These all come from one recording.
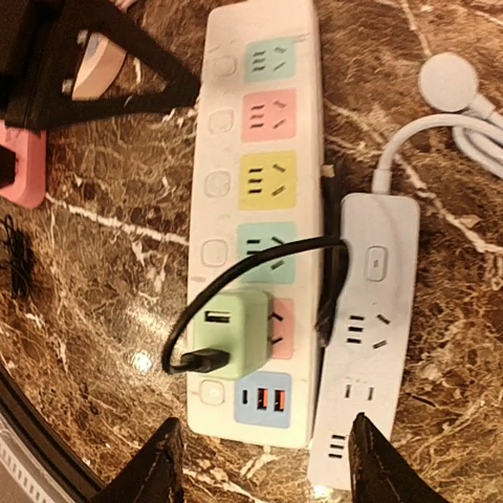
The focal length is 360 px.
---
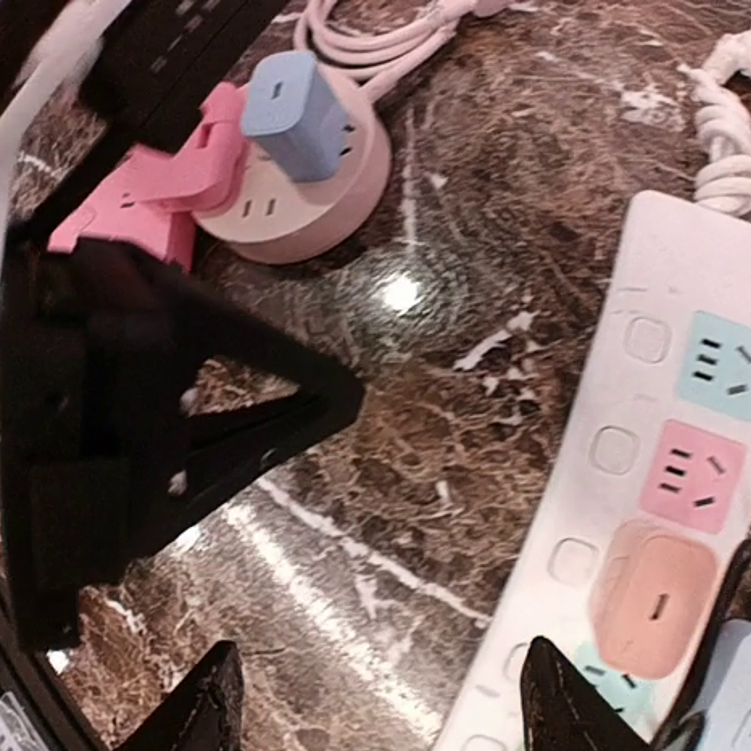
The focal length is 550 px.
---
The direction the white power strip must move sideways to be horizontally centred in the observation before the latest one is left.
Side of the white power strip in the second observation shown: right.
